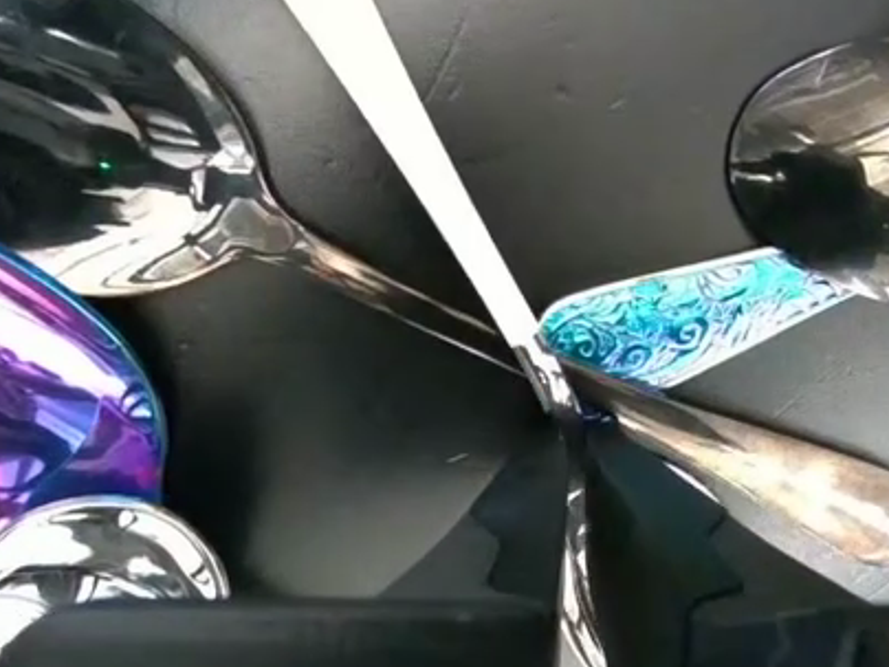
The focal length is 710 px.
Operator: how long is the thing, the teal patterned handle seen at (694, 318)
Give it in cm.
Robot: 4.5cm
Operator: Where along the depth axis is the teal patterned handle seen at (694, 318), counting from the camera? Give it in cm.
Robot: 11.3cm
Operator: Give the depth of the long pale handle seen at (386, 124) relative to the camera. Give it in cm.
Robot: 10.1cm
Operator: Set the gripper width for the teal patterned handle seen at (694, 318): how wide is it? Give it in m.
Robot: 0.017m
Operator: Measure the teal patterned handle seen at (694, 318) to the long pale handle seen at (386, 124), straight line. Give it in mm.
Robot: 56mm
